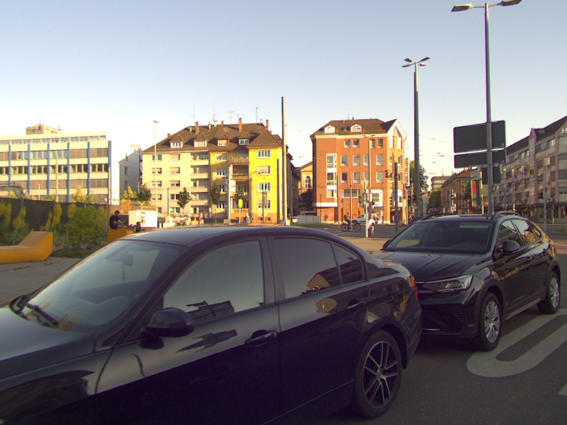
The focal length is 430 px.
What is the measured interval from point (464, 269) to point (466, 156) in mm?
12811

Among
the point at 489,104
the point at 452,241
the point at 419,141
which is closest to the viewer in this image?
the point at 452,241

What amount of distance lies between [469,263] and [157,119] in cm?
3776

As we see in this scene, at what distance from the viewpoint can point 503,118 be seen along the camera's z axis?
15675mm

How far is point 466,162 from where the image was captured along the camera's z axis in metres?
16.4

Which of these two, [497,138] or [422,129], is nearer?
[497,138]

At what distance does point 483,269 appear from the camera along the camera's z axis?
4819mm

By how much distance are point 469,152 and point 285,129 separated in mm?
19340

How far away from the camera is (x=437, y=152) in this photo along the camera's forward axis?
36830mm

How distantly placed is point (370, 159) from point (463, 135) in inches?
2206

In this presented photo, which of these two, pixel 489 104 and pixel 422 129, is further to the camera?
pixel 422 129

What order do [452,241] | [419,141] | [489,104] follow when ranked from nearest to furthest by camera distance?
[452,241] → [489,104] → [419,141]

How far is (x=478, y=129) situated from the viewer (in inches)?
638

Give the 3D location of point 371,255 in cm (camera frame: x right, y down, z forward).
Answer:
(81, 39, 407)

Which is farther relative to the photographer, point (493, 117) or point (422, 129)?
point (422, 129)

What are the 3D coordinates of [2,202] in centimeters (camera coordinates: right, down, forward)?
(-1265, -42, 1833)

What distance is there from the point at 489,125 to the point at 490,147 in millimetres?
867

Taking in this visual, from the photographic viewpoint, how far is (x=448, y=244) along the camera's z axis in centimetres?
585

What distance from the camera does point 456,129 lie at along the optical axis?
1658cm

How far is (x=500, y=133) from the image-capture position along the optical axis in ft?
51.5

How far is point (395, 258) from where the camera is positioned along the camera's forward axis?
4.17 meters

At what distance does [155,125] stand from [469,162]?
2979 cm

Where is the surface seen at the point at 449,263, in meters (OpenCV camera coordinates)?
(1.86, 0.55, 4.94)
